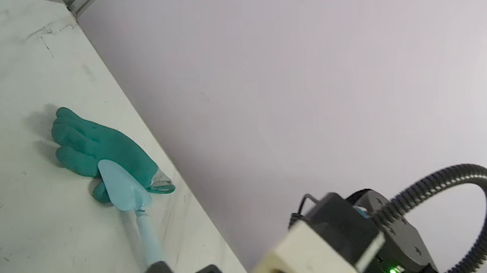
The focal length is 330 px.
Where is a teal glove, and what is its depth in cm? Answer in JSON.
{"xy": [89, 143], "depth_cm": 46.3}
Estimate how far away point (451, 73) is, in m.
0.596
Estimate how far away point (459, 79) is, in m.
0.596
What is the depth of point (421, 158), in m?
0.640
